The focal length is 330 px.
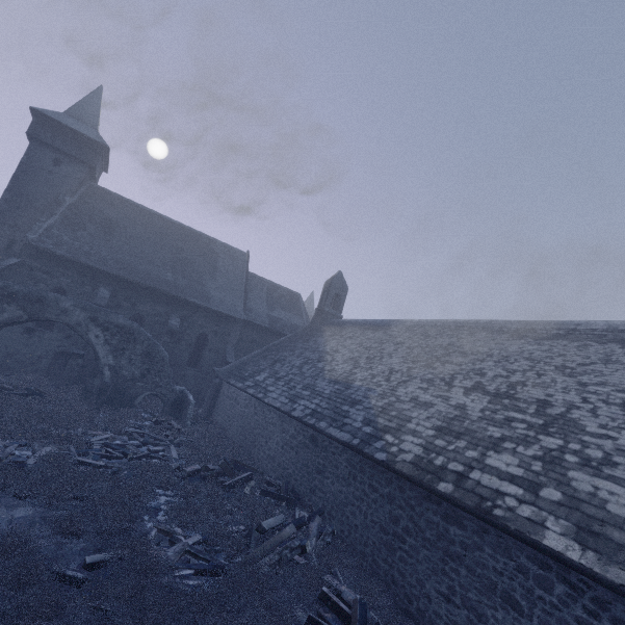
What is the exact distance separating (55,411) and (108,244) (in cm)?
1210

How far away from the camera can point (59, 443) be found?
10872 mm

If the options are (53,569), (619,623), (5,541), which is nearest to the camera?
(619,623)

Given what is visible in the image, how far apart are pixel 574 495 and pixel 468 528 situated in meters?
2.07

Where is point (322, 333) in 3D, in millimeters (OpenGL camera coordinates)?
(732, -1452, -22680)

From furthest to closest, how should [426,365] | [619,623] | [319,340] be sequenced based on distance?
1. [319,340]
2. [426,365]
3. [619,623]

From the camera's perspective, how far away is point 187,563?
6.82 m

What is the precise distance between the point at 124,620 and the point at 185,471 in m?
6.36

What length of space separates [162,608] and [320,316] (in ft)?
68.4

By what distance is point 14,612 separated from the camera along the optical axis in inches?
182

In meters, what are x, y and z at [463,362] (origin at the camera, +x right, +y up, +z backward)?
(5.65, -1.89, -12.39)

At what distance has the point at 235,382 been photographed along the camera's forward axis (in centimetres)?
1970

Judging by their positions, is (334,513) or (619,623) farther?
(334,513)

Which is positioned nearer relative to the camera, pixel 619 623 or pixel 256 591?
pixel 619 623

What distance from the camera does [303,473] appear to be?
38.5 ft

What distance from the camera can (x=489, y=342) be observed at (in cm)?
1327

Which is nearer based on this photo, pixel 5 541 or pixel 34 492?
pixel 5 541

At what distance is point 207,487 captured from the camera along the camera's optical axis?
10737mm

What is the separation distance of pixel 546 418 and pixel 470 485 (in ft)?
9.38

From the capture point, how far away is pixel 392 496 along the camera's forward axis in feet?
27.8

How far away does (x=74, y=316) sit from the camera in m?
16.3

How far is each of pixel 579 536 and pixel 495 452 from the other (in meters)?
2.31

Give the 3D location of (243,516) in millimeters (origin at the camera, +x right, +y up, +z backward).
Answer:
(-1868, -5588, -9125)
